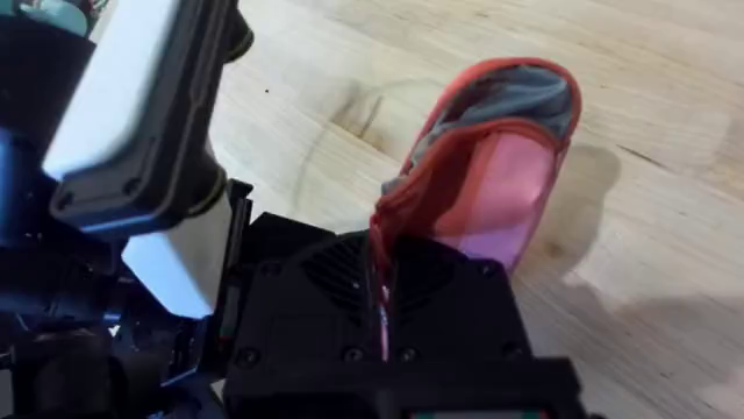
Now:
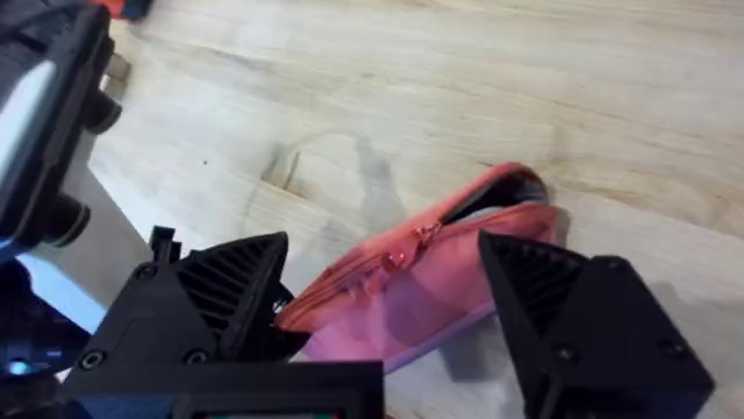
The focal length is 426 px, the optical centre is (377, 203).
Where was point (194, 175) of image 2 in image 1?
[254, 104]
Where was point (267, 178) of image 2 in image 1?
[340, 122]
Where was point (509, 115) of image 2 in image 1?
[669, 93]
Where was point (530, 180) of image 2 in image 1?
moved
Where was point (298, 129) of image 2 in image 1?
[384, 69]
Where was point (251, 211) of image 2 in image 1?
[316, 156]
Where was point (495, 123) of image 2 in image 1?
[648, 100]
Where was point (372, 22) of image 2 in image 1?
out of view
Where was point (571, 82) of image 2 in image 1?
out of view
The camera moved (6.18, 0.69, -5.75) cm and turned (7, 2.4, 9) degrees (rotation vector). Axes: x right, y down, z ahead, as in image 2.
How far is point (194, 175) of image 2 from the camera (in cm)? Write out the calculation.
Same point in image 1: (254, 104)
Lens distortion: small
Without the rotation = (254, 104) rotated by (-7, -2.4, -9) degrees = (227, 178)
Shift in x = 227 - 194 = 33 px
Pixels from centre = 227 - 377 = -150 px
Depth = (focal length · move right - pixels from centre · move ahead) / shift = (426 · 6.18 - (-150) · (-5.75)) / 33 = (2632.68 - 862.5) / 33 = 1770.18 / 33 = 53.6 cm
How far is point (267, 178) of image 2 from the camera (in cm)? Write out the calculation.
Same point in image 1: (340, 122)
Lens distortion: small
Without the rotation = (340, 122) rotated by (-7, -2.4, -9) degrees = (315, 183)
Shift in x = 315 - 267 = 48 px
Pixels from centre = 315 - 377 = -62 px
Depth = (focal length · move right - pixels from centre · move ahead) / shift = (426 · 6.18 - (-62) · (-5.75)) / 48 = (2632.68 - 356.5) / 48 = 2276.18 / 48 = 47.4 cm
